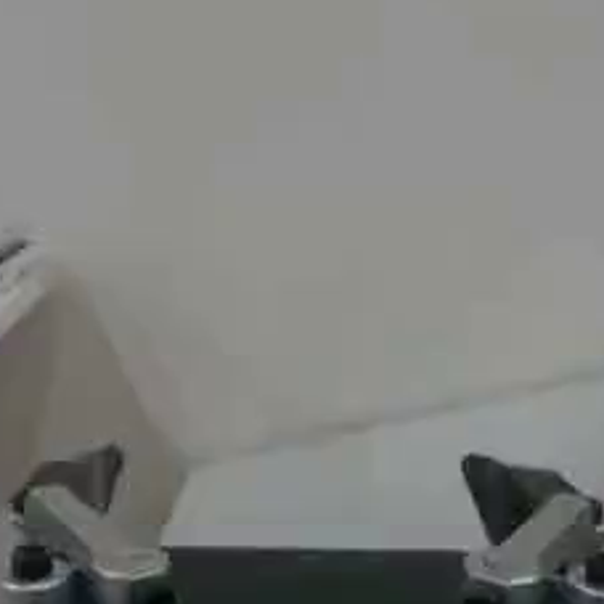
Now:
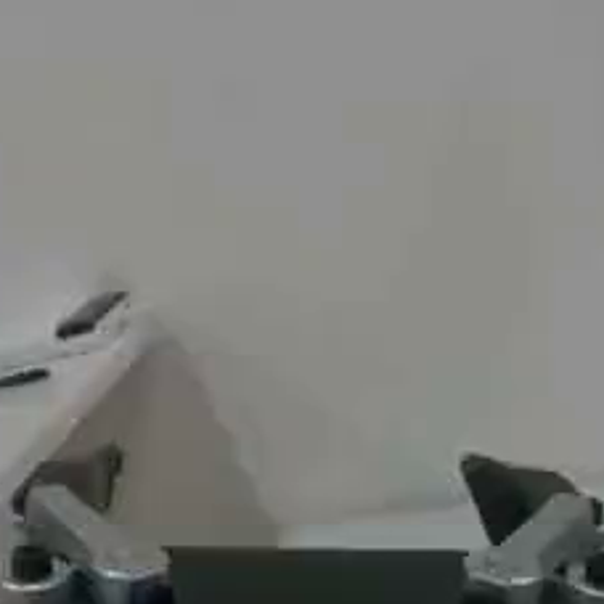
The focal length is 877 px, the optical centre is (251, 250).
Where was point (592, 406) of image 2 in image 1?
[473, 331]
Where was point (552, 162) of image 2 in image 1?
[427, 99]
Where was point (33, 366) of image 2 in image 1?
out of view
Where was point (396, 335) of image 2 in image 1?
[288, 271]
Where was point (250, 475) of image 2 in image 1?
[156, 415]
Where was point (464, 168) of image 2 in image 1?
[346, 107]
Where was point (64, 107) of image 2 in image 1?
out of view
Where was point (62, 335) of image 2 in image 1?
out of view
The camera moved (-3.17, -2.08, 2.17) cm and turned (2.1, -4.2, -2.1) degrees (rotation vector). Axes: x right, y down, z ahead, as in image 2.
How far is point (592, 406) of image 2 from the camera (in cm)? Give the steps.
Same point in image 1: (473, 331)
Lens distortion: small
With the camera's turn undone = (473, 331) rotated by (-2.1, 4.2, 2.1) degrees = (540, 375)
Shift in x = 540 - 592 = -52 px
Pixels from centre = 540 - 251 = 289 px
Depth = (focal length · move right - pixels from centre · move ahead) / shift = (877 · (-3.17) - 289 · 2.17) / (-52) = (-2780.09 - 627.13) / (-52) = -3407.22 / (-52) = 65.5 cm
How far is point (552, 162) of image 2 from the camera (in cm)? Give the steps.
Same point in image 1: (427, 99)
Lens distortion: small
With the camera's turn undone = (427, 99) rotated by (-2.1, 4.2, 2.1) degrees = (499, 137)
Shift in x = 499 - 552 = -53 px
Pixels from centre = 499 - 251 = 248 px
Depth = (focal length · move right - pixels from centre · move ahead) / shift = (877 · (-3.17) - 248 · 2.17) / (-53) = (-2780.09 - 538.16) / (-53) = -3318.25 / (-53) = 62.6 cm
